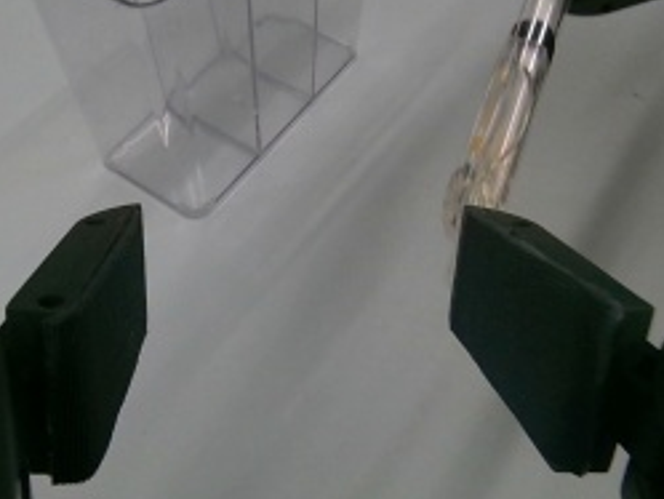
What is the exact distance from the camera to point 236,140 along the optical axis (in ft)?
0.75

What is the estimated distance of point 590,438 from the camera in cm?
8.0

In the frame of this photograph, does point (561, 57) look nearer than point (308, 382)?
No

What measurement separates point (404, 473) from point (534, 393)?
4.41 inches

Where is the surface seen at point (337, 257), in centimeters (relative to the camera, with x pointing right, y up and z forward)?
(0.1, -0.3, 22.9)

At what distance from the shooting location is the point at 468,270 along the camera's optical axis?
104 mm

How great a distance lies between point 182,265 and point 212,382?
5.0 centimetres

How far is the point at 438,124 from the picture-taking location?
0.880 feet

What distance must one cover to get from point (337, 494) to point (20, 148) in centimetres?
20.3

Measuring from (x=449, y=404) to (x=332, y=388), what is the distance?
4.0 cm

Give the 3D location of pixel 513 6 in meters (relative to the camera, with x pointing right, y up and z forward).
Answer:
(0.094, 0.128, 0.314)

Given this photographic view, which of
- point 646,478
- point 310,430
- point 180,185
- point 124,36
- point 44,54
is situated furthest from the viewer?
point 44,54

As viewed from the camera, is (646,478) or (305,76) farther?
(305,76)

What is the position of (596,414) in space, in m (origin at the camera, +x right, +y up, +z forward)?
(0.034, -0.021, 0.079)

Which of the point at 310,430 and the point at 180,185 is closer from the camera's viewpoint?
the point at 310,430

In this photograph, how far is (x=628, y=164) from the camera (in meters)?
0.26

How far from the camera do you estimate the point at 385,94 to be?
0.910 feet

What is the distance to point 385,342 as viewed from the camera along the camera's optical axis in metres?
0.21

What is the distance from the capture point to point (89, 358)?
0.07m

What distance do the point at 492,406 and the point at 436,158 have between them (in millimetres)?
108

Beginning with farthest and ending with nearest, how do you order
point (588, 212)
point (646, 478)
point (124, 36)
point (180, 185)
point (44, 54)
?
point (44, 54) > point (588, 212) > point (180, 185) > point (124, 36) > point (646, 478)

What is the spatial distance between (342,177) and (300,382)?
0.09 metres

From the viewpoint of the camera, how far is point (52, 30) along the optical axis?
0.19 meters
